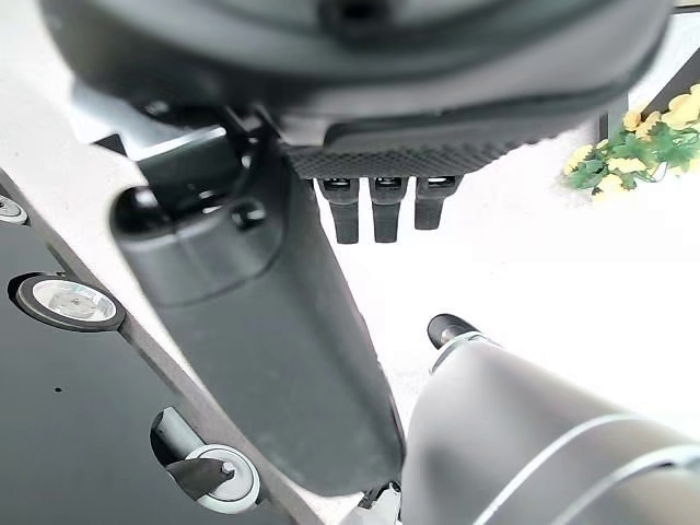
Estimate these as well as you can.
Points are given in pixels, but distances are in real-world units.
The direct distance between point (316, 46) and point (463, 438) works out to 14.9 cm.
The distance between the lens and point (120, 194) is 6.1 cm.
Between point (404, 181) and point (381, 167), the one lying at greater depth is point (404, 181).
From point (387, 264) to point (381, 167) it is 47.8 cm.
